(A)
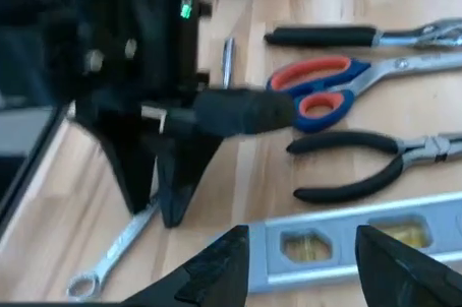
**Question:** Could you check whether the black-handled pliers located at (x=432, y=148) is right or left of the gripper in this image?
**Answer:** right

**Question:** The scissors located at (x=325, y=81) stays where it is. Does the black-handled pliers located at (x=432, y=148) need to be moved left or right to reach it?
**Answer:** left

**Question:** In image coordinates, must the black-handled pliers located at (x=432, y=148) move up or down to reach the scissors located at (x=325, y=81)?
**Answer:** up

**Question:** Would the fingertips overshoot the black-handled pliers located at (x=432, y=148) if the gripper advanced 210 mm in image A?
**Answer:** yes

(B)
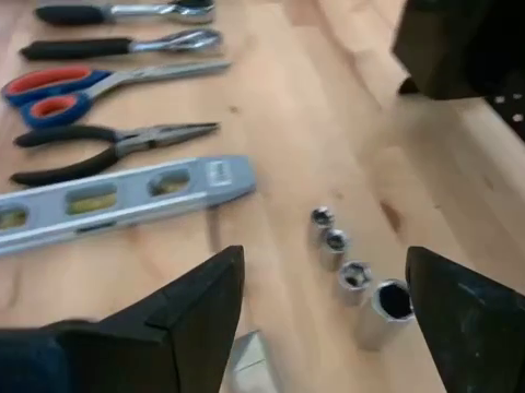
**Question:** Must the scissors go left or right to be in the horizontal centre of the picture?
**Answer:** right

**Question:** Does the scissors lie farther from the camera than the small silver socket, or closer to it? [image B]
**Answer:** farther

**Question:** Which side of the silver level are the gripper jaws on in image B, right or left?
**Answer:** right

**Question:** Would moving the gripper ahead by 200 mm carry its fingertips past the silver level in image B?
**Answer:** yes

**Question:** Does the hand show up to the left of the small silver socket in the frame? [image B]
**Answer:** yes

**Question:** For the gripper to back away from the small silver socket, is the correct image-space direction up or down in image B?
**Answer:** up

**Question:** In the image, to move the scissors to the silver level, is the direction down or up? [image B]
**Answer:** down

